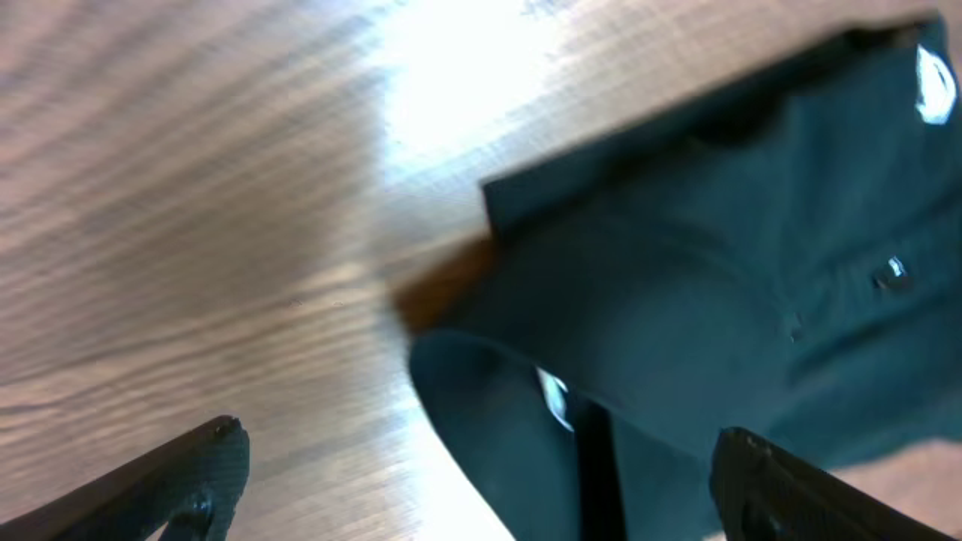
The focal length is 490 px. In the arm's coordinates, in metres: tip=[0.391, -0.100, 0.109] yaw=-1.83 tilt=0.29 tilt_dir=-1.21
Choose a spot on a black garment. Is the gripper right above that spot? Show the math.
Black garment: at (759, 224)
Spot straight below the gripper: (415, 272)
Error right in the picture ≈ 0.154 m
Error up in the picture ≈ 0.018 m
Picture right, in the arm's axes = (cos(yaw), sin(yaw)) = (cos(-1.83), sin(-1.83)) = (-0.256, -0.967)
Picture up, in the arm's axes = (-sin(yaw), cos(yaw)) = (0.967, -0.256)
Move = error right * picture right + error up * picture up = 0.154 * (-0.256, -0.967) + 0.018 * (0.967, -0.256) = (-0.022, -0.154) m
Target = tip + move = (0.391, -0.100) + (-0.022, -0.154) = (0.369, -0.254) m
Distance to move = sqrt((-0.022)^2 + (-0.154)^2) = 0.156 m
Lined up (within 0.02 m)? 0.156 >= 0.02, so no
